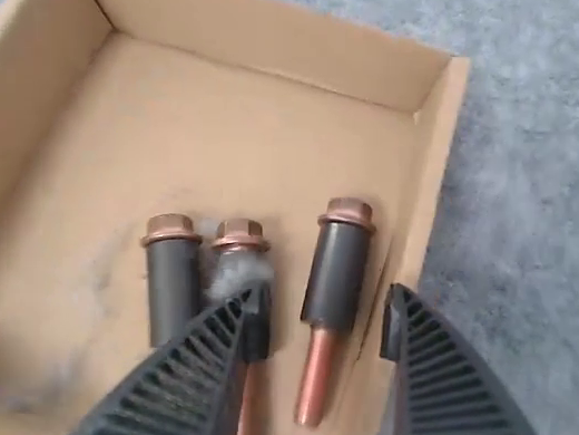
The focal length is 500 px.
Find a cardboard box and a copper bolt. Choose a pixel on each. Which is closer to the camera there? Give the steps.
Cardboard box: pixel (127, 89), depth: about 21.1 cm
Copper bolt: pixel (323, 339), depth: about 16.6 cm
Compare the depths: 16.6 < 21.1
Answer: copper bolt
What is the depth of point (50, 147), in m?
0.200
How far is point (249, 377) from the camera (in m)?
0.170
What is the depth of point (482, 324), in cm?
17.4
